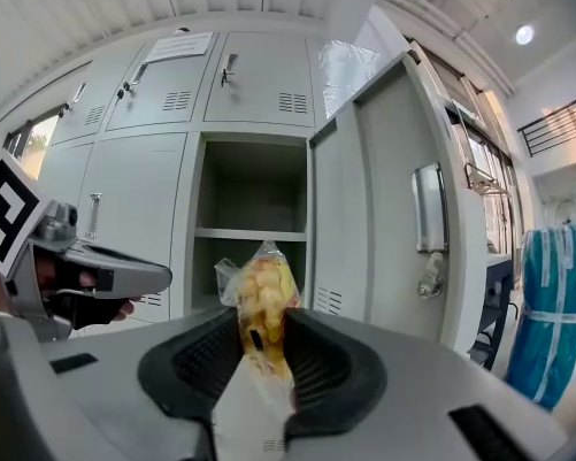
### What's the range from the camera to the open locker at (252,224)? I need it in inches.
The camera is 28.2 in from the open locker at (252,224).

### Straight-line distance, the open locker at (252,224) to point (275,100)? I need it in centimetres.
48.0 cm or so.

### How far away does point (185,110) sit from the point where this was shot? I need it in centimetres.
I'd say 30.9 cm.

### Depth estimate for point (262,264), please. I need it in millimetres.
Looks like 116 mm.

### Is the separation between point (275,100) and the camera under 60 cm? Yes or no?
yes

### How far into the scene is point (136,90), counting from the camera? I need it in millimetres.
Depth: 282 mm.

